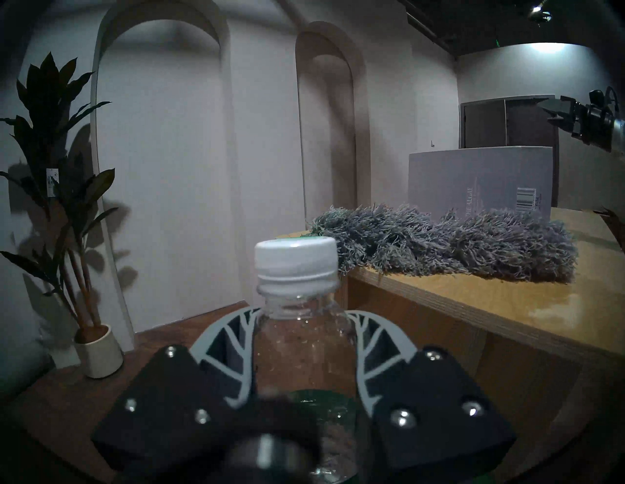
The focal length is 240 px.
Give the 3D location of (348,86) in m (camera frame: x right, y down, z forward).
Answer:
(0.398, -1.484, 2.152)

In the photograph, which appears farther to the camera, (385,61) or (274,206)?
(385,61)

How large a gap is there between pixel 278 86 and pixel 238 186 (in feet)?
2.452

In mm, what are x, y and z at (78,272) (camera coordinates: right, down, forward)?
(-1117, 155, 979)

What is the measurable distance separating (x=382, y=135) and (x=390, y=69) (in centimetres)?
72.1

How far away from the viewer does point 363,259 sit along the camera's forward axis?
311 millimetres

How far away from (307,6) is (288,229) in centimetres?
176.0

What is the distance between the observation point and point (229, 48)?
1317 mm

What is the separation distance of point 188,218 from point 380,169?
1774mm

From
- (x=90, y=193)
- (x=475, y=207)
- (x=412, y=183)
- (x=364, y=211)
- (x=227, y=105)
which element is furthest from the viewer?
(x=227, y=105)

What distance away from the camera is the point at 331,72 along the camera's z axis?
201.1 cm

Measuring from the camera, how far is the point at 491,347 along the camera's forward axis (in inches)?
7.43

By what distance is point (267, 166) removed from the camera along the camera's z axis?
5.245ft

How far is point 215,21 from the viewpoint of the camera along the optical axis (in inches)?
51.59

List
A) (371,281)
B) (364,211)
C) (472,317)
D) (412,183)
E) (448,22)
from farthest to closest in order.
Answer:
(448,22) → (412,183) → (364,211) → (371,281) → (472,317)

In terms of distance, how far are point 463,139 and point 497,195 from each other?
4.361 meters

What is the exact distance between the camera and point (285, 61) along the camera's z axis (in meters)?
1.542

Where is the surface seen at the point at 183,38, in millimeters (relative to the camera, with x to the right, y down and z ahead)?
(-803, -1314, 1280)

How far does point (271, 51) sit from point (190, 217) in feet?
4.110

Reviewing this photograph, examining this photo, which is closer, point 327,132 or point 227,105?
point 227,105

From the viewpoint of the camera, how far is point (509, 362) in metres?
0.174

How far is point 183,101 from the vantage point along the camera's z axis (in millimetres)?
1374

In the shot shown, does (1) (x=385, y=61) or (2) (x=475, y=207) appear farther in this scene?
(1) (x=385, y=61)
